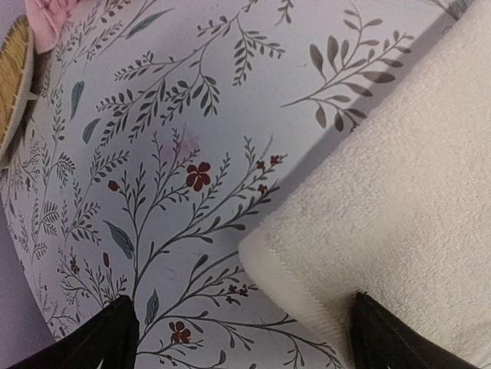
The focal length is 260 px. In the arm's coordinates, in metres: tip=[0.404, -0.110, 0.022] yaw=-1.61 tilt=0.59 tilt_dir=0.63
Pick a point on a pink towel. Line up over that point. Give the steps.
Pink towel: pixel (47, 15)
Spot straight below the gripper: (261, 294)
Gap right in the image ≈ -0.206 m
Gap up in the image ≈ 0.215 m
Image right, in the arm's axes = (cos(yaw), sin(yaw)) = (cos(-1.61), sin(-1.61)) = (-0.039, -0.999)
Image up, in the arm's axes = (-sin(yaw), cos(yaw)) = (0.999, -0.039)
Move = gap right × image right + gap up × image up = -0.206 × (-0.039, -0.999) + 0.215 × (0.999, -0.039) = (0.223, 0.197) m
New position = tip + move = (0.404, -0.110) + (0.223, 0.197) = (0.627, 0.087) m
Distance to move = √(0.223² + 0.197²) = 0.298 m
Lined up to begin with (within 0.02 m)? 0.298 ≥ 0.02, so no
